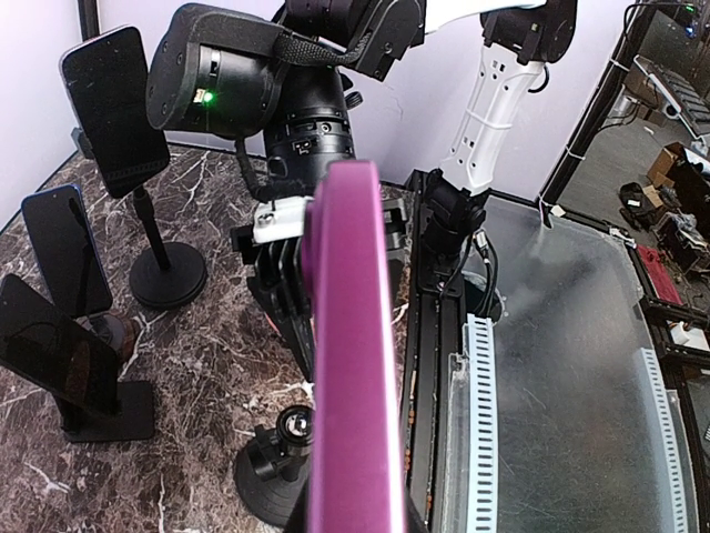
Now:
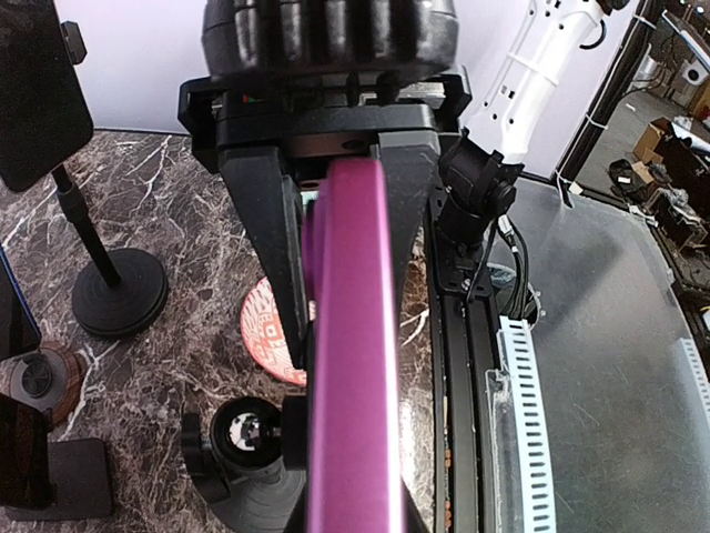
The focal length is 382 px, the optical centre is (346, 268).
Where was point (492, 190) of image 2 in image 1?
[466, 214]
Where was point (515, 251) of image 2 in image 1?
[487, 262]
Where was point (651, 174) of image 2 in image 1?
[661, 198]
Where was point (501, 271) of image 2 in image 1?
[474, 278]
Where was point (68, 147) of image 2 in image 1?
[152, 170]
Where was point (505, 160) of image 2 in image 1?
[472, 194]
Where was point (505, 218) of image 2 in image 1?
[482, 234]
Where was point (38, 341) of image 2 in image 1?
[109, 304]
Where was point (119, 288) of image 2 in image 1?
[169, 271]
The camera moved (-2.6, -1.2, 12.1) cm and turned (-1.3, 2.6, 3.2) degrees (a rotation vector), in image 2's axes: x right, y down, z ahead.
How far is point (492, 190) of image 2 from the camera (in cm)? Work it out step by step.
Same point in image 1: (466, 214)
Lens distortion: too large to triangulate
Estimated depth ≈ 37.8 cm
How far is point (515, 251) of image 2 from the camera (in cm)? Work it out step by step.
Same point in image 1: (487, 262)
Lens distortion: too large to triangulate
Estimated depth ≈ 46.7 cm
